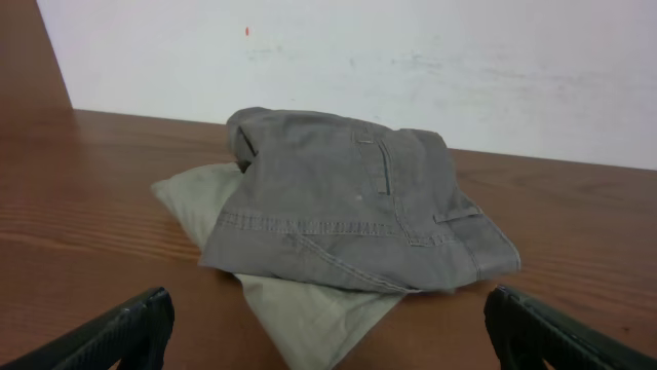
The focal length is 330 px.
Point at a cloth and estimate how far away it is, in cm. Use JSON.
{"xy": [350, 216], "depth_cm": 25.8}
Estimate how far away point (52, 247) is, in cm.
33.0
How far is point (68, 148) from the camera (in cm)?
50.4
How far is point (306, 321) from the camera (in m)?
0.243
